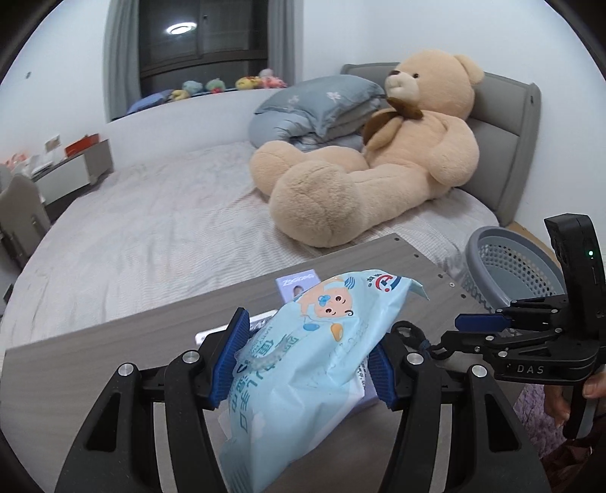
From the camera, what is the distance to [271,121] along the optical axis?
41.21 inches

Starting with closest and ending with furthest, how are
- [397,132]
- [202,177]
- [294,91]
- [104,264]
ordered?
[104,264]
[397,132]
[202,177]
[294,91]

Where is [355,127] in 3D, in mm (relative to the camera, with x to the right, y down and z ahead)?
(272, -666, 1077)

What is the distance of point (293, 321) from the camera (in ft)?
0.318

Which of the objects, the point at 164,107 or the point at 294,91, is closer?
the point at 294,91

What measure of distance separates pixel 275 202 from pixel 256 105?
1.387 meters

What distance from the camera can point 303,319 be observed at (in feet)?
0.315

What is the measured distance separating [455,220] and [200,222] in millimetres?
783

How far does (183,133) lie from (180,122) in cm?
8.6

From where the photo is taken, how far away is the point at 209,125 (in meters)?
1.338

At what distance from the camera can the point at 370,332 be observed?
8.1 cm

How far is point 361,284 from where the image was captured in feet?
0.339

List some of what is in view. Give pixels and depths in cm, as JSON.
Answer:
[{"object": "blue wipes packet", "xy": [303, 364], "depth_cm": 7.4}]

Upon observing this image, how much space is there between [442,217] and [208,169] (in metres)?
0.998

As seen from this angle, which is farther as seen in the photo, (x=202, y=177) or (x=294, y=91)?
(x=294, y=91)

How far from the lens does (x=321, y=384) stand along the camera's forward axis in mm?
70

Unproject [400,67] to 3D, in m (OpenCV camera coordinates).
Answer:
(0.411, -0.789, 0.683)

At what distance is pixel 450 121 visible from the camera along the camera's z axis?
0.585 meters
